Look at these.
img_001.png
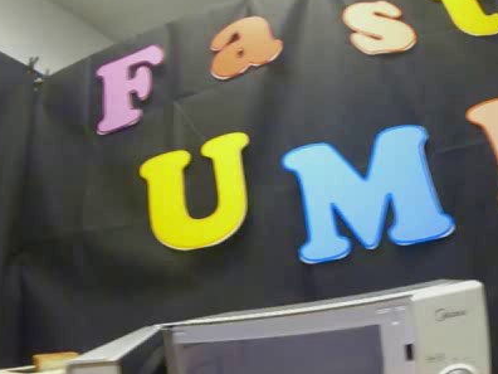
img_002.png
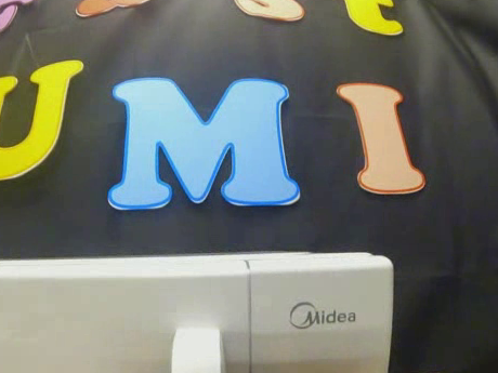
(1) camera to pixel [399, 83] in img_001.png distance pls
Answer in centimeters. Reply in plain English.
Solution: It's 95.1 cm away.
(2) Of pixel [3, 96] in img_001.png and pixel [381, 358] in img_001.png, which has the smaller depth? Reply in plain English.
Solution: I'd say pixel [381, 358] in img_001.png.
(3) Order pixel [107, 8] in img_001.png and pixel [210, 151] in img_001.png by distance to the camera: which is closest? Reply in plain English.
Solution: Closer: pixel [210, 151] in img_001.png
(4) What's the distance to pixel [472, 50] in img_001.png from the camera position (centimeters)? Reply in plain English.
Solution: Its depth is about 92.0 cm.
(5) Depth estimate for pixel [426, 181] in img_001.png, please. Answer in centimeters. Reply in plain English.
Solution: The depth is 82.8 cm.
